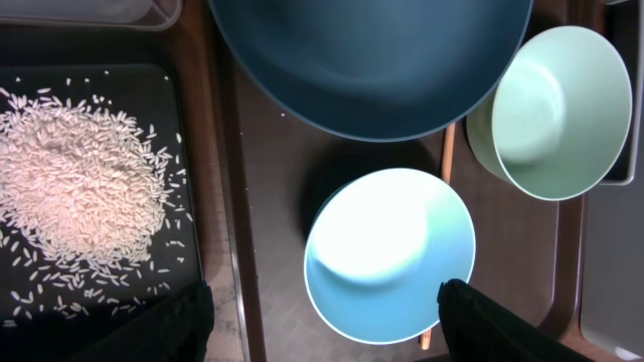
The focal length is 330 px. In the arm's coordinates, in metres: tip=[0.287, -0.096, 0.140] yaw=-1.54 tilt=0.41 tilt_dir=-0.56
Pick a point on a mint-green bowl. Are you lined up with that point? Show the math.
Mint-green bowl: pixel (548, 126)
Going straight down, the gripper lands at: (275, 204)
Offset right in the picture ≈ 0.227 m
Offset up in the picture ≈ 0.062 m
Picture right, in the arm's axes = (cos(yaw), sin(yaw)) = (cos(-1.54), sin(-1.54)) = (0.031, -1.000)
Picture up, in the arm's axes = (-sin(yaw), cos(yaw)) = (1.000, 0.031)
Move = offset right × picture right + offset up × picture up = 0.227 × (0.031, -1.000) + 0.062 × (1.000, 0.031) = (0.069, -0.225) m
Goal = tip + move = (0.287, -0.096) + (0.069, -0.225) = (0.356, -0.321) m
Length of the move = √(0.069² + (-0.225)²) = 0.235 m
Lined up (within 0.02 m)? 0.235 ≥ 0.02, so no
